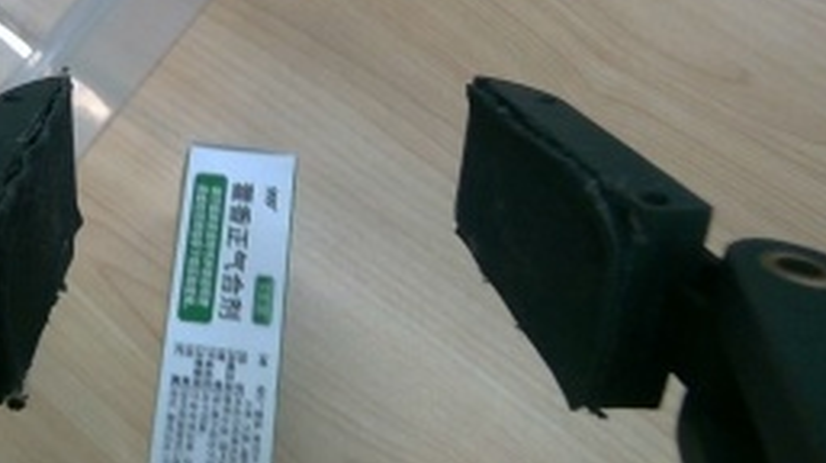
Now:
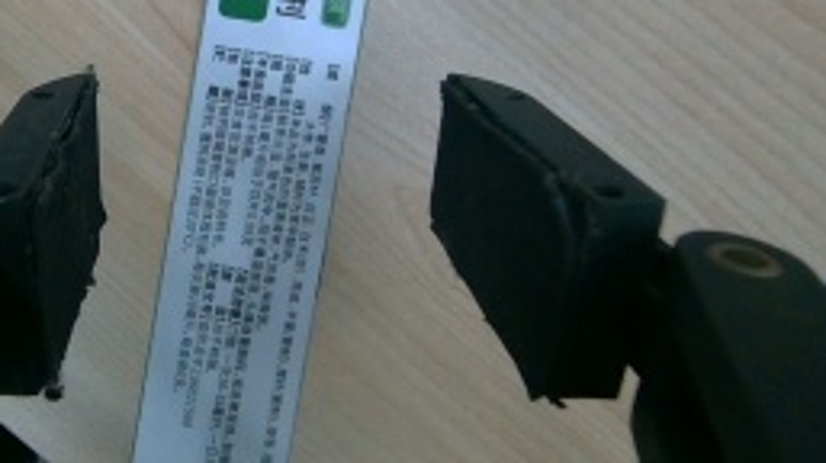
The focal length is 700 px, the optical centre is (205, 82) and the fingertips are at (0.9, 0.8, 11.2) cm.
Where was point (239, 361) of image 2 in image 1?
out of view
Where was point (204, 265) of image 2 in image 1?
out of view
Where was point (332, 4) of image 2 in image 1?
[259, 308]
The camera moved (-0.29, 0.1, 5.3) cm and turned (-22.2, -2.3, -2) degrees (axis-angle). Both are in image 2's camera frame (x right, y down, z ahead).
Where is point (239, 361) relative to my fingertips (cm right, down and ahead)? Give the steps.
Match in image 1: out of view, so can't triangulate
Depth by eye ≈ 11.9 cm
Right of the camera = (x - centre x) × depth / focal length = (239 - 205) × 11.9 / 700 = 0.6 cm
Down from the camera = (y - centre y) × depth / focal length = (361 - 82) × 11.9 / 700 = 4.7 cm
From the fingertips = (right, down, depth) - fingertips = (0.6, 4.7, 11.9) - (0.9, 0.8, 11.2) = (-0.3, 3.9, 0.7) cm
Between the fingers? no
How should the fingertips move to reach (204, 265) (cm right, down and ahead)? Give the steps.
Match in image 1: out of view, so can't triangulate
Depth by eye ≈ 11.9 cm
Right of the camera = (x - centre x) × depth / focal length = (204 - 205) × 11.9 / 700 = 0.0 cm
Down from the camera = (y - centre y) × depth / focal length = (265 - 82) × 11.9 / 700 = 3.1 cm
From the fingertips = (right, down, depth) - fingertips = (0.0, 3.1, 11.9) - (0.9, 0.8, 11.2) = (-0.9, 2.3, 0.7) cm
Between the fingers? no
